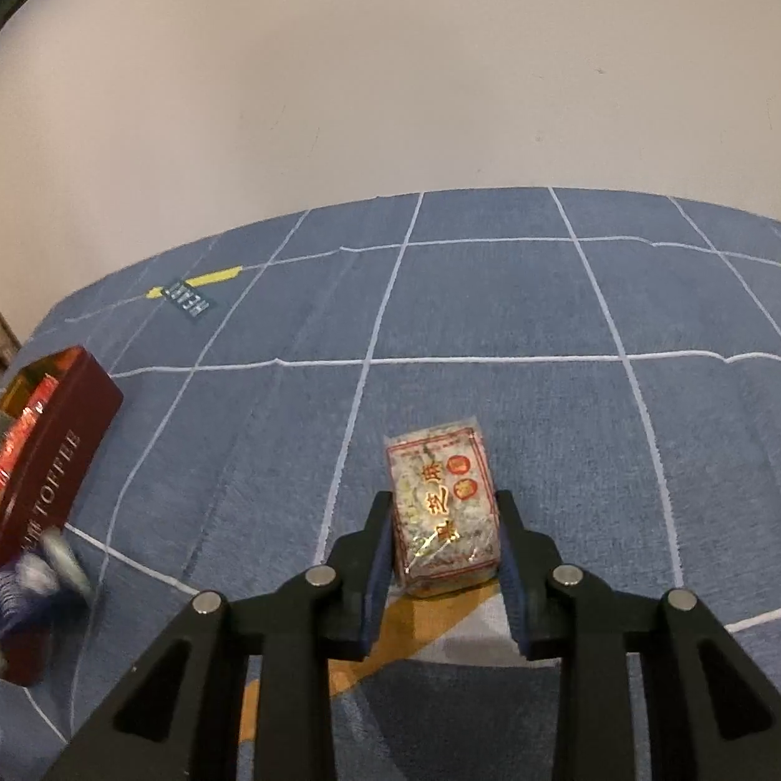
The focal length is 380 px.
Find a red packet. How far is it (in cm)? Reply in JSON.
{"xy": [443, 489], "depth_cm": 11.3}
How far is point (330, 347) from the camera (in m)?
0.200
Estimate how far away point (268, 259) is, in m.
0.297
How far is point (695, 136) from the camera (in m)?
0.245
